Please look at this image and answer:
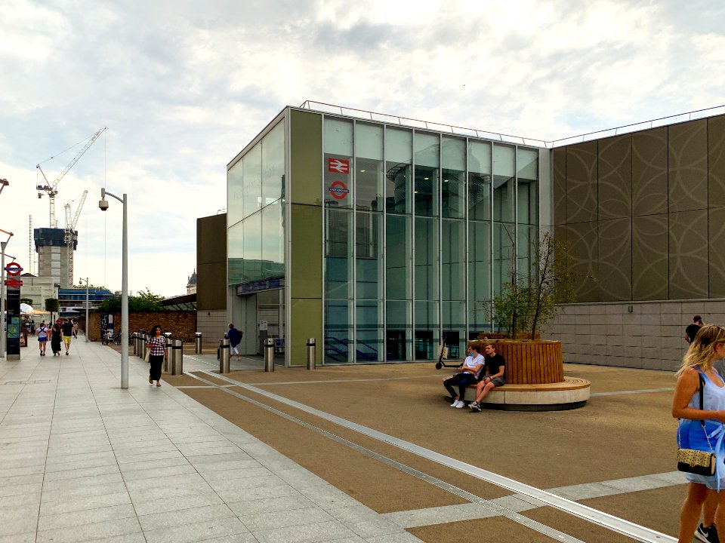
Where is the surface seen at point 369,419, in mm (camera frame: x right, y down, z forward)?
(129, 2669, 10656)

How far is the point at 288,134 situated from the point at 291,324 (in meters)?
7.20

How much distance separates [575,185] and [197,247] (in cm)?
2652

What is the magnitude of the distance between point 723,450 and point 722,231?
20329 mm

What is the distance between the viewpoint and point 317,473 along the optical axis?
22.6ft

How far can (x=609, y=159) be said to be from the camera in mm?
24781

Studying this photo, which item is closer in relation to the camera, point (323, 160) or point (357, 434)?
point (357, 434)

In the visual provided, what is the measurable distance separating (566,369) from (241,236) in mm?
15565

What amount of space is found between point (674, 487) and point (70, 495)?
20.7 feet

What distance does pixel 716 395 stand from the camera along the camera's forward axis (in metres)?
4.04

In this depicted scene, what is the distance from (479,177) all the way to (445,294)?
5580mm

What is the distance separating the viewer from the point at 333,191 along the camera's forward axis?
23.3 m

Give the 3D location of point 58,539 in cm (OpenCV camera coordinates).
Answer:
(-245, 217, 478)

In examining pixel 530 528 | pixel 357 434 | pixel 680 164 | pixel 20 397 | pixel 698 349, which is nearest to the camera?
pixel 698 349

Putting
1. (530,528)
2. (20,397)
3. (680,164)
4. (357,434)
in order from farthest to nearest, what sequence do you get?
(680,164) > (20,397) > (357,434) > (530,528)

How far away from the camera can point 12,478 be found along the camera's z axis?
6.65 metres

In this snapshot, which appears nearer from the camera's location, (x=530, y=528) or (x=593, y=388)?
(x=530, y=528)

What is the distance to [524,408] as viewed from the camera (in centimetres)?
1166

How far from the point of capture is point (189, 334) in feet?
147

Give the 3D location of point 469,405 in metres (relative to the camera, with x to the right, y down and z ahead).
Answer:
(2.15, 2.70, 11.92)

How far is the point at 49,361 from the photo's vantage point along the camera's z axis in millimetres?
25250

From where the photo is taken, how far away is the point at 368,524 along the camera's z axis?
5.13 meters

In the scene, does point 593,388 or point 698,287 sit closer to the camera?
point 593,388
